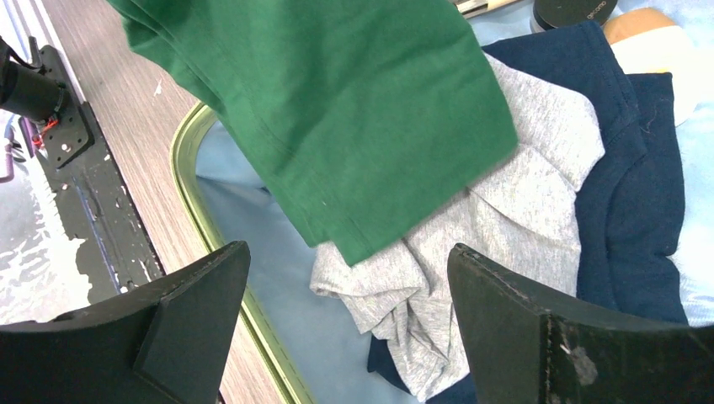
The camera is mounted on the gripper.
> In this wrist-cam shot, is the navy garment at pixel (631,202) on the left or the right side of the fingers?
right
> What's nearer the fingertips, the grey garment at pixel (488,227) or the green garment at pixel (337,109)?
green garment
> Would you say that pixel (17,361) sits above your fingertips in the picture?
no
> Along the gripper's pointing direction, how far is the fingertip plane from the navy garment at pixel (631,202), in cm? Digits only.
8.4
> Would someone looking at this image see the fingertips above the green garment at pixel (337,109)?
no
